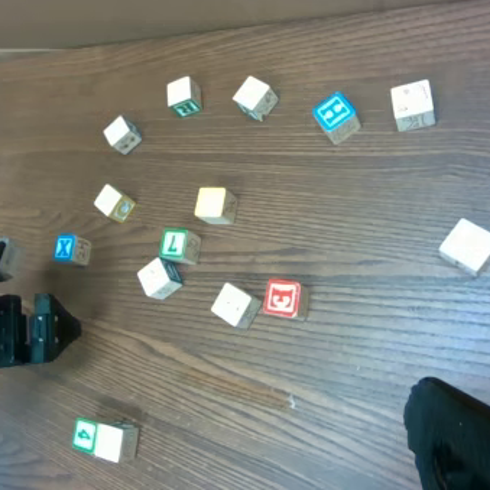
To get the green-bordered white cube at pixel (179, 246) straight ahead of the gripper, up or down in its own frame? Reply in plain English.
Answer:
In the tool frame, the vertical direction toward the green-bordered white cube at pixel (179, 246) is down.
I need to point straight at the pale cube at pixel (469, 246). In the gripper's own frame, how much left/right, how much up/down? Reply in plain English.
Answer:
The alignment correction needed for the pale cube at pixel (469, 246) in the gripper's frame is 21.0 cm to the right and 8.5 cm down.
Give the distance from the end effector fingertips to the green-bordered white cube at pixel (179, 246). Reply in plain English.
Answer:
The separation between the fingertips and the green-bordered white cube at pixel (179, 246) measures 38.0 cm.
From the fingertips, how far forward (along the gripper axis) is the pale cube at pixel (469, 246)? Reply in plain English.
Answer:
The axial distance from the jaws to the pale cube at pixel (469, 246) is 23.9 cm.
